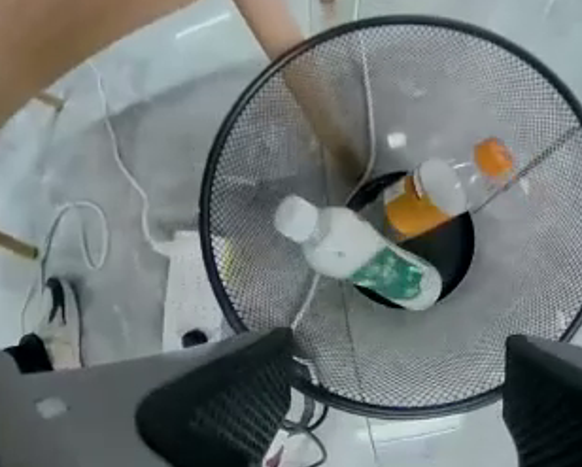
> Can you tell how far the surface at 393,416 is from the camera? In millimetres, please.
About 121 millimetres from the camera.
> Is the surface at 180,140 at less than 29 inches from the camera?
yep
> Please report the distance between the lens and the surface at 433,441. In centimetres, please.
Maybe 32.6 centimetres.
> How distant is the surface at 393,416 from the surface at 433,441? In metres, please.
About 0.323 metres, straight-line.
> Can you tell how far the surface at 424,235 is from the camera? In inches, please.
It's roughly 13.9 inches from the lens.
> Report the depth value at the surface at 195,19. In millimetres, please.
The surface at 195,19 sits about 598 millimetres away.
